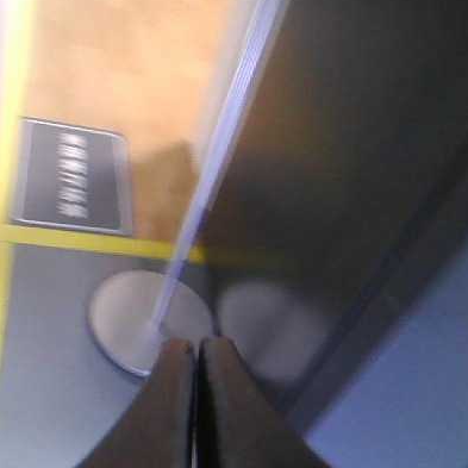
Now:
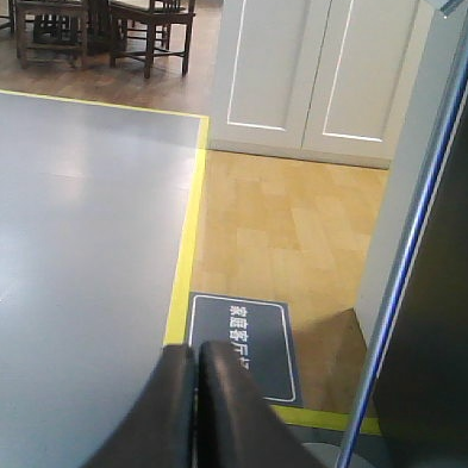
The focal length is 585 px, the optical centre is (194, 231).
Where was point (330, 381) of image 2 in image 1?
[160, 212]
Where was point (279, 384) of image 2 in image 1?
[110, 214]
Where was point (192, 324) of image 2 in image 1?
[19, 151]
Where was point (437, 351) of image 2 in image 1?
[257, 192]
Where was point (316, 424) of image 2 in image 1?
[143, 253]
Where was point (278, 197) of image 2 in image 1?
[119, 10]
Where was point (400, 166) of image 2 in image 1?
out of view
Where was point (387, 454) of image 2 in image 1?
[205, 278]
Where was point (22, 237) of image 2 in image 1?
out of view
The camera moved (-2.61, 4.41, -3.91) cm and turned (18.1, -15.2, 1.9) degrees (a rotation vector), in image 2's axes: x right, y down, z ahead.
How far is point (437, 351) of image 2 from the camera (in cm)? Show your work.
Match in image 1: (257, 192)
Lens distortion: small
Corrected for the turn = (257, 192) rotated by (-18.1, 15.2, -1.9) degrees = (430, 380)
Parallax in y = 380 - 351 = 29 px
Pixels from centre = 380 - 231 = 149 px
Depth = (focal length · move down - pixels from centre · move ahead) / parallax = (585 · 4.41 - 149 · (-3.91)) / 29 = (2579.85 - (-582.59)) / 29 = 3162.44 / 29 = 109.0 cm
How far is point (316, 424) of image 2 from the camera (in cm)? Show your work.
Match in image 1: (143, 253)
Lens distortion: small
Corrected for the turn = (143, 253) rotated by (-18.1, 15.2, -1.9) degrees = (307, 449)
Parallax in y = 449 - 424 = 25 px
Pixels from centre = 449 - 231 = 218 px
Depth = (focal length · move down - pixels from centre · move ahead) / parallax = (585 · 4.41 - 218 · (-3.91)) / 25 = (2579.85 - (-852.38)) / 25 = 3432.23 / 25 = 137.3 cm
